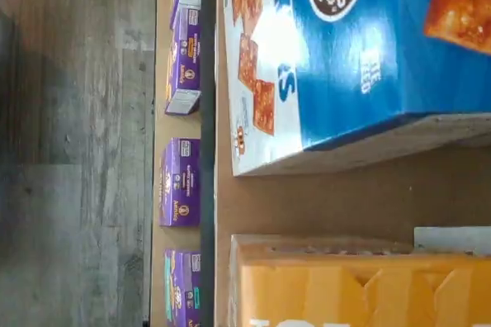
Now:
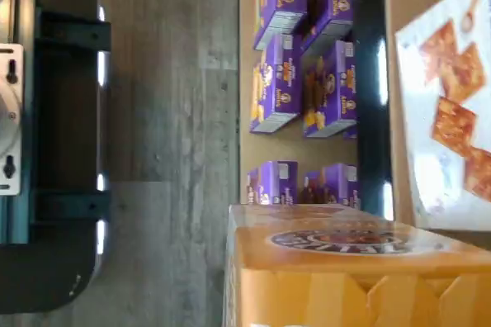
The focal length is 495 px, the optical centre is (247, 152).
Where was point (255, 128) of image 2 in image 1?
[167, 108]
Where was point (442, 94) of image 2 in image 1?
[242, 30]
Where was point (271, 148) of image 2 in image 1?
[183, 129]
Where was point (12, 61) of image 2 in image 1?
out of view
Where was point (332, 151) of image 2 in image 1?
hidden
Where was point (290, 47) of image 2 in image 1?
[195, 23]
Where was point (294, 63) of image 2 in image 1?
[199, 39]
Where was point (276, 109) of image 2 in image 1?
[180, 85]
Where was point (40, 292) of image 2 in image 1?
out of view
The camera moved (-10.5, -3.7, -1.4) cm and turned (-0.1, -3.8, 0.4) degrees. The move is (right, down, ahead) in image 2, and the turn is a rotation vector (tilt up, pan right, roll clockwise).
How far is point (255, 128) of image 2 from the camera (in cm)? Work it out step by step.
Match in image 1: (167, 108)
Lens distortion: small
Corrected for the turn = (167, 108) rotated by (0.1, 3.8, -0.4) degrees = (200, 108)
Parallax in x = 200 - 255 = -55 px
Pixels from centre = 200 - 247 = -47 px
Depth = (focal length · move right - pixels from centre · move ahead) / parallax = (495 · (-10.5) - (-47) · (-1.4)) / (-55) = (-5197.5 - 65.8) / (-55) = -5263.3 / (-55) = 95.7 cm
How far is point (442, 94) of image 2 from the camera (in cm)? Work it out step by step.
Match in image 1: (242, 30)
Lens distortion: small
Corrected for the turn = (242, 30) rotated by (0.1, 3.8, -0.4) degrees = (274, 29)
Parallax in x = 274 - 442 = -168 px
Pixels from centre = 274 - 247 = 27 px
Depth = (focal length · move right - pixels from centre · move ahead) / parallax = (495 · (-10.5) - 27 · (-1.4)) / (-168) = (-5197.5 - (-37.8)) / (-168) = -5159.7 / (-168) = 30.7 cm
